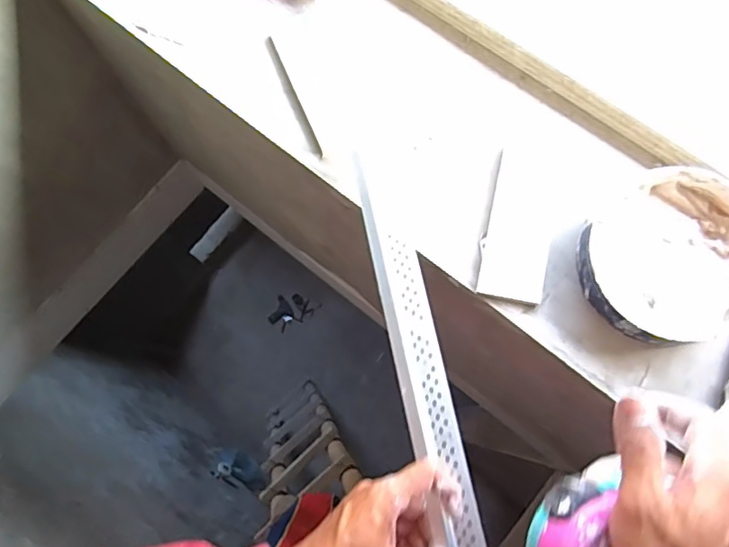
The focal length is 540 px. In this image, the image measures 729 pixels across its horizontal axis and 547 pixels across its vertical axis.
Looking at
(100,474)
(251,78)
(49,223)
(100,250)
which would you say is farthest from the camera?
(100,474)

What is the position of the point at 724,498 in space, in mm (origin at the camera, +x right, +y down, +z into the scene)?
(180, 113, 271)

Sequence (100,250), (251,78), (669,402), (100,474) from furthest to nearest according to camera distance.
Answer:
(100,474)
(100,250)
(251,78)
(669,402)

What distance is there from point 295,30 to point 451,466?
45.8 centimetres

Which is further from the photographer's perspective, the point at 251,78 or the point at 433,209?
the point at 251,78

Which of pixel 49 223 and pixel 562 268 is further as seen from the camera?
pixel 49 223

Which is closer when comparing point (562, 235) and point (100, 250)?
point (562, 235)

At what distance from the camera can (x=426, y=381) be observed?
1.433ft

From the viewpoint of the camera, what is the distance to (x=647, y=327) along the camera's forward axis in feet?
1.48

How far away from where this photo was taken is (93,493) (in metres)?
1.72

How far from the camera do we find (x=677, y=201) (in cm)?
51.0

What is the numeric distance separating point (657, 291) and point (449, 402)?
8.00 inches

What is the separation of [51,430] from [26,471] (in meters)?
0.28

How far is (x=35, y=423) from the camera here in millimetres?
1718

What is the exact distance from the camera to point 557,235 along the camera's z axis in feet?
1.67

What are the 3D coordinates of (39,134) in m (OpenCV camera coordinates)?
(-0.502, -0.213, 0.832)

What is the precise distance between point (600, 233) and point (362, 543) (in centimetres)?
32.1

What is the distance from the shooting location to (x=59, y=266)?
106.2 centimetres

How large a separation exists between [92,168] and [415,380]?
0.79m

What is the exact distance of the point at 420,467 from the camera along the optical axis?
0.38 m

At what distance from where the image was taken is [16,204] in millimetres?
885

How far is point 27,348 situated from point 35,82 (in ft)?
2.08

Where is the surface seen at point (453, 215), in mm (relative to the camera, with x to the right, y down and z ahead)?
(83, -53, 515)
